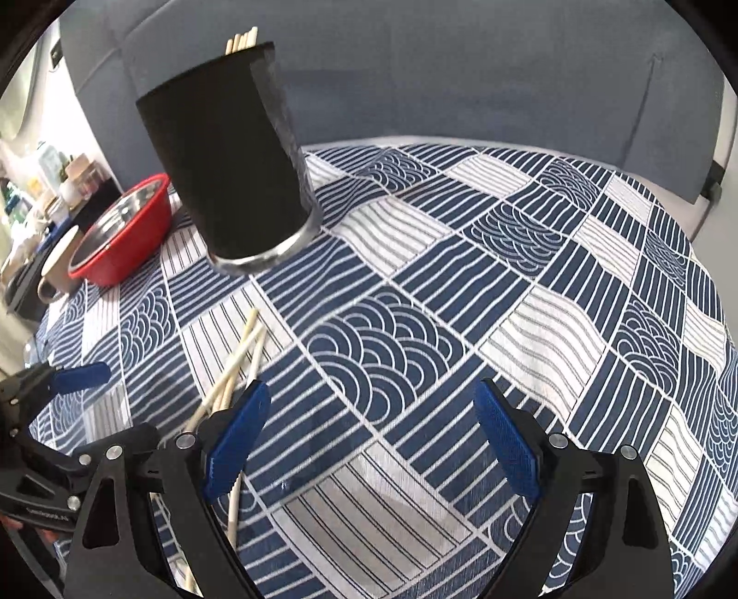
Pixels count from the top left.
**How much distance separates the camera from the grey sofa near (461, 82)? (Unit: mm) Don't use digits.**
Two hundred forty-four millimetres.

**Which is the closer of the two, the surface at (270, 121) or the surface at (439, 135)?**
The surface at (270, 121).

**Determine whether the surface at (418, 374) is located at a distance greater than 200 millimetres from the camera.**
No.

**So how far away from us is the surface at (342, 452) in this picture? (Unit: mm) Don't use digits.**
One hundred thirty-two millimetres.

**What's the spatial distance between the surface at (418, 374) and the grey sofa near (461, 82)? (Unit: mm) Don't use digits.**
Three hundred twenty-seven millimetres.

